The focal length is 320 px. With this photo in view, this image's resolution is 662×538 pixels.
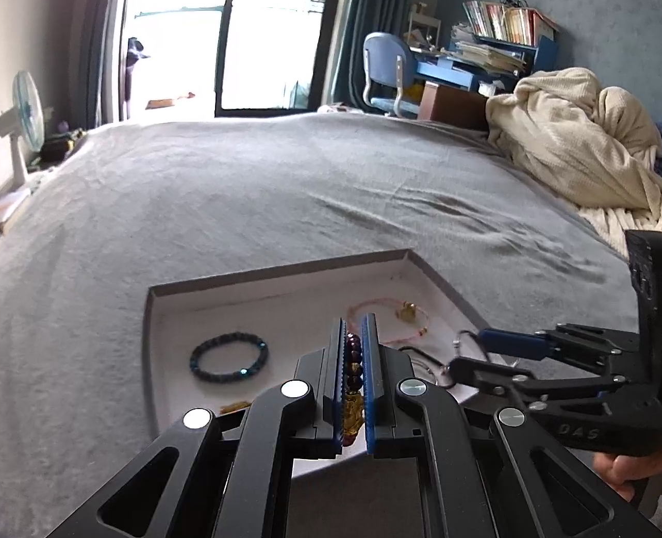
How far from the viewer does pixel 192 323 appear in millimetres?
277

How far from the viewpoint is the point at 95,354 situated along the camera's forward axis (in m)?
0.221

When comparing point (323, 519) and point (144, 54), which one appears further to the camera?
point (144, 54)

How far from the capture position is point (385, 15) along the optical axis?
177.0cm

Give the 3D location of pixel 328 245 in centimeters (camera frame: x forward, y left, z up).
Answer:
(42.3, 0.3, 3.2)

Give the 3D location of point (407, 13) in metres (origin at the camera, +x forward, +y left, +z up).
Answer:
(1.774, -0.542, 1.922)

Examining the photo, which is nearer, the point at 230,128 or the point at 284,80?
the point at 230,128

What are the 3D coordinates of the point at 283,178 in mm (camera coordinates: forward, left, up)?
(574, 91, 168)

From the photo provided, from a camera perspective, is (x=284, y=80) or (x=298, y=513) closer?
(x=298, y=513)

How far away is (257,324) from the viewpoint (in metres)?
0.293

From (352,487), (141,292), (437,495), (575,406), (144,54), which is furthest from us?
(144,54)

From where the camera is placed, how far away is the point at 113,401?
0.195 m

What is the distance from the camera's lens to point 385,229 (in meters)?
0.474

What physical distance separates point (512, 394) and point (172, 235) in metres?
0.404

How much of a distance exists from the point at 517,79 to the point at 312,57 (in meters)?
1.652

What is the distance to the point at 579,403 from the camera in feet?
0.345

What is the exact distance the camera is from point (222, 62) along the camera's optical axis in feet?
6.605

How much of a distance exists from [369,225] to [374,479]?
0.365 m

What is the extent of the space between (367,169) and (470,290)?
0.392 metres

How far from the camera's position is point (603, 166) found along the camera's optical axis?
652 mm

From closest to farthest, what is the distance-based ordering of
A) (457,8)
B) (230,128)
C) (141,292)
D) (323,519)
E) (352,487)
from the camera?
1. (323,519)
2. (352,487)
3. (141,292)
4. (230,128)
5. (457,8)

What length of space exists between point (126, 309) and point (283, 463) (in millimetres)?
284

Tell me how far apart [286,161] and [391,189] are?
0.232 meters
